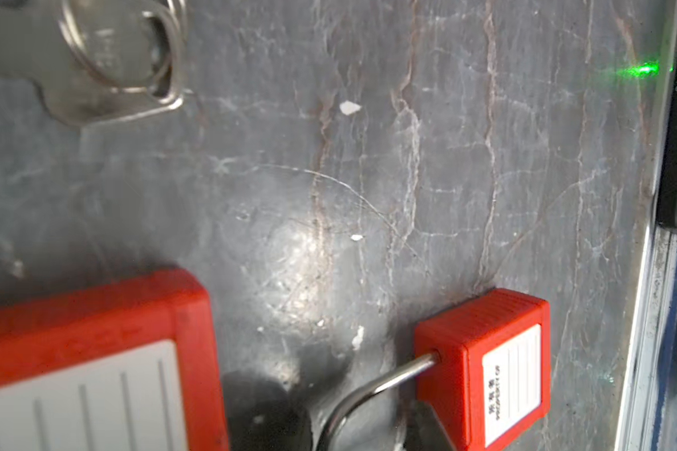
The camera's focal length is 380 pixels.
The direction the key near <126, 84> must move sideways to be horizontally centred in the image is right.
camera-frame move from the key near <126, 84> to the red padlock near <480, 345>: 8 centimetres right, 6 centimetres down and 4 centimetres forward
